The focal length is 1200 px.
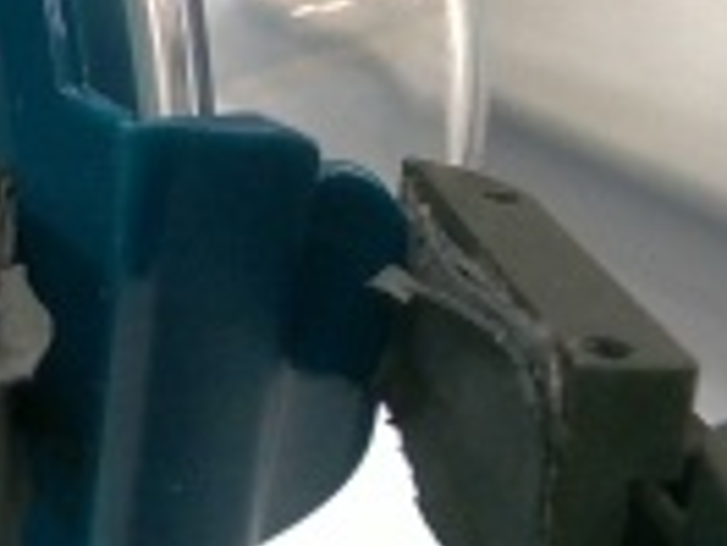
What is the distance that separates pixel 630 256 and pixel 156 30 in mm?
264

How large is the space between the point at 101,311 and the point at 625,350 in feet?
0.11

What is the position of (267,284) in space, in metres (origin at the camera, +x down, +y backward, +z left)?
(0.001, -0.088, 0.007)

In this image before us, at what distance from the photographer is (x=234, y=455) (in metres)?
0.09

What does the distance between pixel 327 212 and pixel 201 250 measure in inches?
0.50

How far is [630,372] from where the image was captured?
74 mm

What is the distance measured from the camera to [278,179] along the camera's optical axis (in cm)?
8.6

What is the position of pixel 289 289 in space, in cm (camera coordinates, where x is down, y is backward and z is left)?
(0.1, -9.0, 0.6)

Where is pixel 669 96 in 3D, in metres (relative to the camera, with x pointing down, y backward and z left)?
(-0.048, -0.346, -0.080)

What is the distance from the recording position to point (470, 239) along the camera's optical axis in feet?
0.29

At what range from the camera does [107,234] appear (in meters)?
0.08

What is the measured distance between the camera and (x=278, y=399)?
0.309 ft

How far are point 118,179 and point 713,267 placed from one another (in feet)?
0.88

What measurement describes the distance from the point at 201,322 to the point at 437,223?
0.02 metres

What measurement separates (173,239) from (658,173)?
26.8 centimetres

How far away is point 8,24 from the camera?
0.09 meters

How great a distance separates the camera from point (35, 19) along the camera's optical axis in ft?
0.28

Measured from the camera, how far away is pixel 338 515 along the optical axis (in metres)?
0.32
